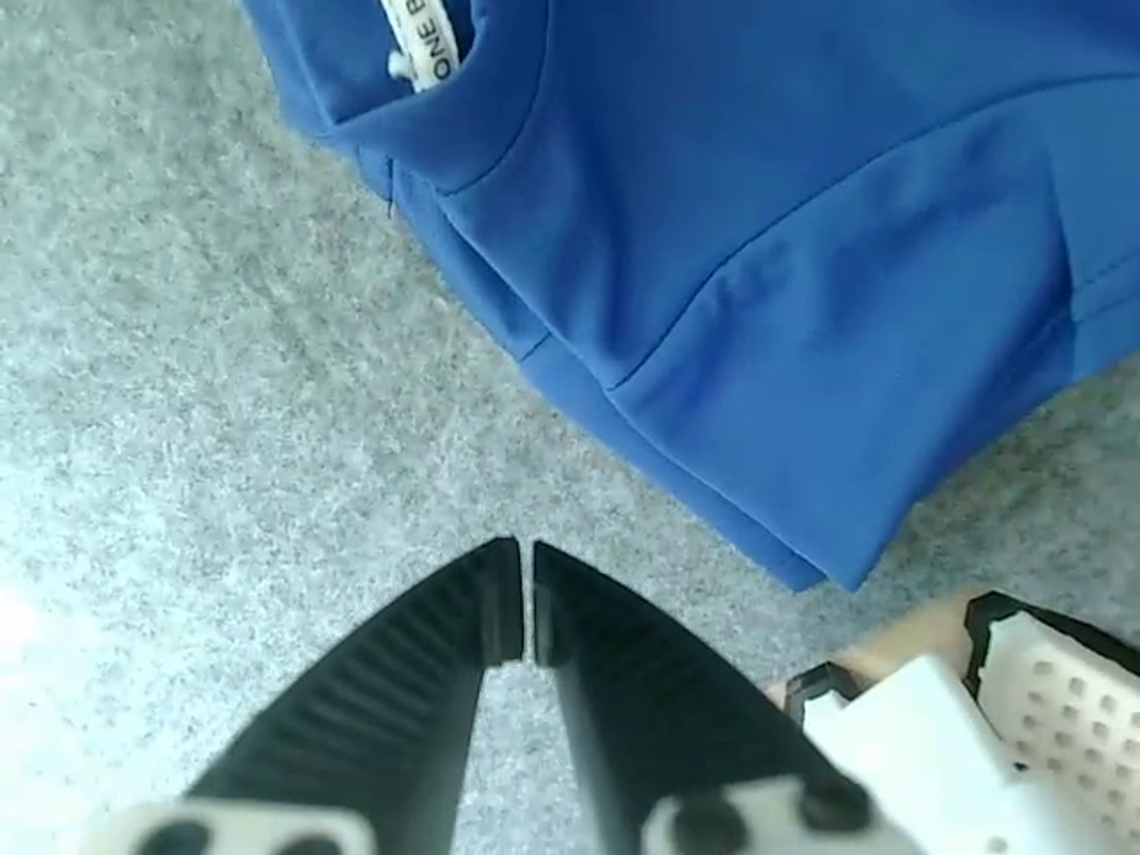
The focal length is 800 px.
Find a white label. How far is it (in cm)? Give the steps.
Location: (417, 34)
Endpoints: (398, 46), (455, 40)
Size in pixels = sqrt((455 - 398)**2 + (46 - 40)**2) = 57 px
Real size ~ 1.0 cm
Distance from the camera = focal length * real size / size in pixels = 800 * 1.0 / 57 = 14.0 cm
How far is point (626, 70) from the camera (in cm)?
17.3
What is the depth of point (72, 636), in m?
0.24
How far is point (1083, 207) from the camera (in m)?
0.17
